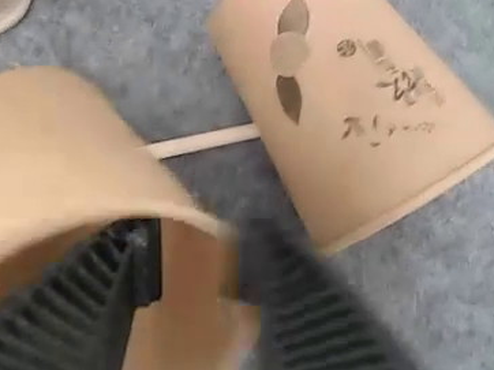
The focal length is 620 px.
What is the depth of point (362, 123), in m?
0.172
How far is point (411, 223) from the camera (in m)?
0.238
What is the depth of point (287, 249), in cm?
11.6
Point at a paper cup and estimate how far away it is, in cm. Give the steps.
Location: (369, 124)
Edges: (263, 138), (417, 35)
Span in pixels = √((417 - 263)² + (138 - 35)²) = 185 px
Real span ≈ 5.5 cm
Distance from the camera = focal length · real span / span in pixels = 620 · 5.5 / 185 = 18.4 cm
